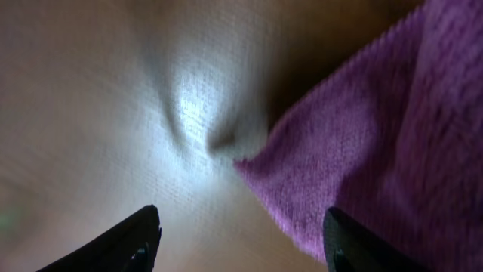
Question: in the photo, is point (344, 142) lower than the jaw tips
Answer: no

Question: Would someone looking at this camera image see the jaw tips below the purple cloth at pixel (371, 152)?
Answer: yes

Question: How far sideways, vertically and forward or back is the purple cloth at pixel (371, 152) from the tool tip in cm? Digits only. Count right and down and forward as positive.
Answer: (5.0, -2.7, 1.0)

